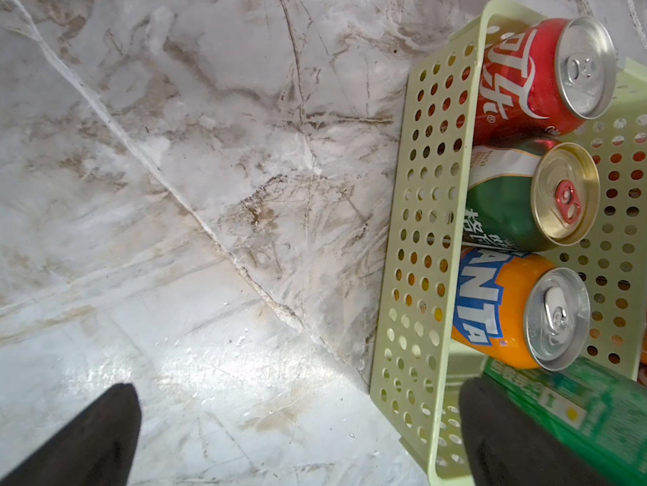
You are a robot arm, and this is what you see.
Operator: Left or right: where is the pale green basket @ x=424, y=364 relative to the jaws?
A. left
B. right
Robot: B
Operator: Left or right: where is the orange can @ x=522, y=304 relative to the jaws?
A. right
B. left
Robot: A
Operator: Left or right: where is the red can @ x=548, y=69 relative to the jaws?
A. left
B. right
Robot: B
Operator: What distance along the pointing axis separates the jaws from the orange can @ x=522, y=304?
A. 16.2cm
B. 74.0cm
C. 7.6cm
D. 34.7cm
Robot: C
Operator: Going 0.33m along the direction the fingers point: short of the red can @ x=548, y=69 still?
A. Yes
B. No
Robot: B
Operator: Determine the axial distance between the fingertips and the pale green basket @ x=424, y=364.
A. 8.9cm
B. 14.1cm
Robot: A
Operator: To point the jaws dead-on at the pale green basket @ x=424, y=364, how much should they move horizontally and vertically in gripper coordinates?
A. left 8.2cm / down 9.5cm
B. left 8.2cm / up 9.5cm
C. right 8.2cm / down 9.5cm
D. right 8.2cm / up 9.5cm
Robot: C
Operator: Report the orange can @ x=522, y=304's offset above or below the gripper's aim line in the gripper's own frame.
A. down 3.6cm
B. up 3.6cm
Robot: A
